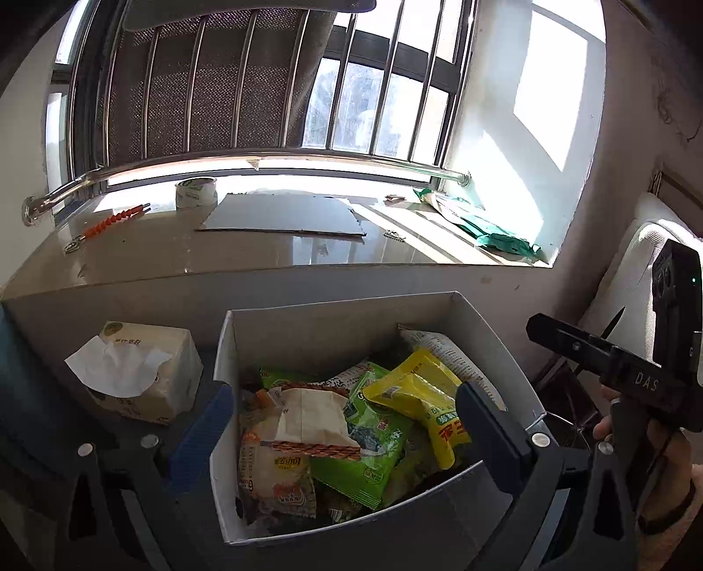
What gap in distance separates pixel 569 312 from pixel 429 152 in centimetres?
81.3

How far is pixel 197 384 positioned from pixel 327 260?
0.235 meters

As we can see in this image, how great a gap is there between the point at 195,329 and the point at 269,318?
5.69 inches

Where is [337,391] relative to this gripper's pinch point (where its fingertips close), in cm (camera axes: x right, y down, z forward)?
(-0.8, 4.9, 12.2)

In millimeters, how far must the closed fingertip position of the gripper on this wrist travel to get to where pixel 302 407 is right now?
118

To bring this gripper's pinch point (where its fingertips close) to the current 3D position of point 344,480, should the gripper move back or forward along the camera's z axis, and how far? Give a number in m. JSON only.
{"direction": "forward", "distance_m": 0.053}

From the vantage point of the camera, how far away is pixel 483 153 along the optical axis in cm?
69.8

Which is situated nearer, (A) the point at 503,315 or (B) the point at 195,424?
(B) the point at 195,424

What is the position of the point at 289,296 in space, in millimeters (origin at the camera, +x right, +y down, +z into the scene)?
(-74, -11, 346)

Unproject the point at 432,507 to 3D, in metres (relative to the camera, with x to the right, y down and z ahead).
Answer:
(0.092, 0.218, 0.220)

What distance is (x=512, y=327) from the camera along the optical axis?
0.643 meters

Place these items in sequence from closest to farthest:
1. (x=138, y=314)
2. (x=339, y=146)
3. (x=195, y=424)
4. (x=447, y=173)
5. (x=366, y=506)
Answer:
1. (x=195, y=424)
2. (x=366, y=506)
3. (x=138, y=314)
4. (x=339, y=146)
5. (x=447, y=173)

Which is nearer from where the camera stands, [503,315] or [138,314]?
[138,314]

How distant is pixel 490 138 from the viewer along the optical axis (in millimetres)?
654

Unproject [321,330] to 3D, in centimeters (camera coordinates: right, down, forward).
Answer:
(-2.7, 2.9, 29.5)

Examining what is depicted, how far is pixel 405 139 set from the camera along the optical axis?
2.236 feet

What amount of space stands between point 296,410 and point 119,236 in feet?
1.410

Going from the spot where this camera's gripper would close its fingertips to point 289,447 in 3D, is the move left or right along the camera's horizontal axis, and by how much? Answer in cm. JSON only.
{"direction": "left", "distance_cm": 4.5}

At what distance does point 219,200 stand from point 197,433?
541 millimetres

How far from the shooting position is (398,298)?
312 mm

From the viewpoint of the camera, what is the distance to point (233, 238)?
14.58 inches

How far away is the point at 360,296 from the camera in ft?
1.267

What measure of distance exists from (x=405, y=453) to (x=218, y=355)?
193mm

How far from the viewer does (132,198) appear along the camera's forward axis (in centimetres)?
49.8

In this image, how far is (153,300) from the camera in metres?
0.279

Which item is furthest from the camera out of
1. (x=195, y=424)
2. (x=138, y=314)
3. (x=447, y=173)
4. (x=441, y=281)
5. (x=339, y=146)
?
(x=447, y=173)

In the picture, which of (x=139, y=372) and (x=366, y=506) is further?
(x=139, y=372)
